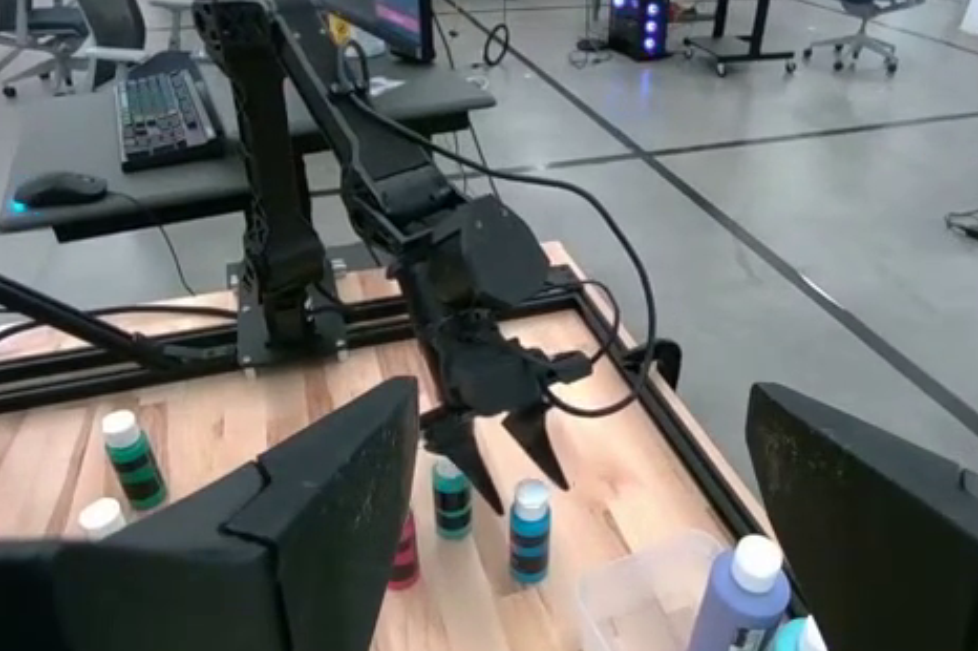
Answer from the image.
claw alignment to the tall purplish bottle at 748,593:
right: 13 centimetres, down: 27 centimetres
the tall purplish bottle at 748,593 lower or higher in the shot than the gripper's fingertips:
lower
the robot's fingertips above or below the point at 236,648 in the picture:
above
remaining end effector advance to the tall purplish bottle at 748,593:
23 centimetres
